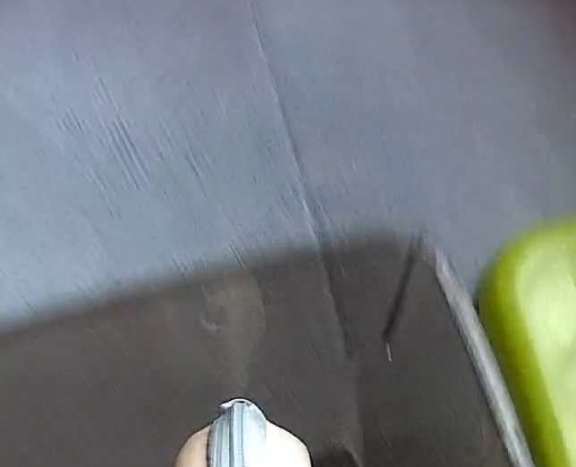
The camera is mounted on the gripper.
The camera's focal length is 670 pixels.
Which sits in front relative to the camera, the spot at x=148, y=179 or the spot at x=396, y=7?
The spot at x=148, y=179.

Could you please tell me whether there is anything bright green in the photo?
Yes, there is a bright green object with a rounded corner at the right edge.

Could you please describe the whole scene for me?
The blurry photo shows a grey-blue surface with a thin line running across it. A dark, see-through-looking area with a rounded corner and a pale edge fills much of the lower part, with a yellow-green object beside it on the right. At the bottom edge there is a pale, bluish-white rounded tip with something skin-coloured behind it.

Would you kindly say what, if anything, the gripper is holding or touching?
It isn't clear that it's holding anything.

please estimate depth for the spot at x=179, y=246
13.0 in.

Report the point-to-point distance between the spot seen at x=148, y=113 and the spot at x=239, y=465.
12.1 in.

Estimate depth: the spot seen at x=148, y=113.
15.4 in.

